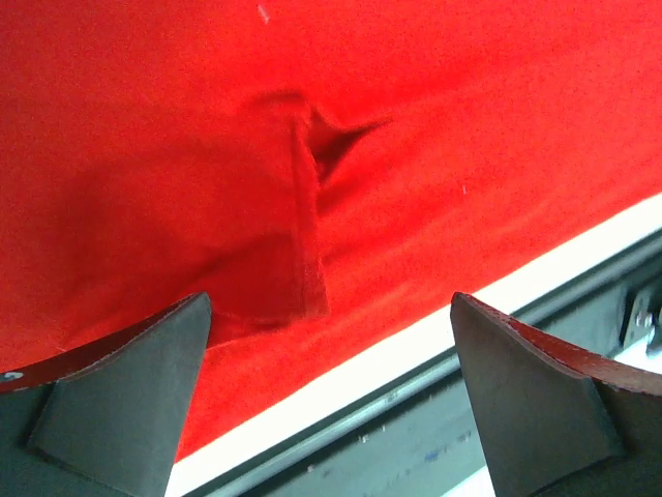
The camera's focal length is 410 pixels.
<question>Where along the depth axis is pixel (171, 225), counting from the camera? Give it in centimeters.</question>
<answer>15cm.</answer>
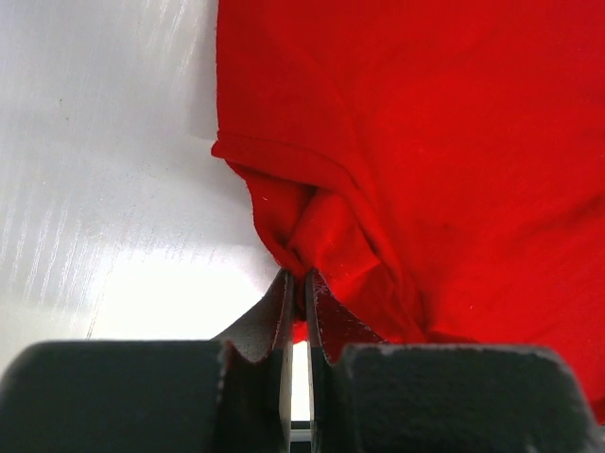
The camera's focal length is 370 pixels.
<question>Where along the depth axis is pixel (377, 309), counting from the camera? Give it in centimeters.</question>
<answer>18cm.</answer>
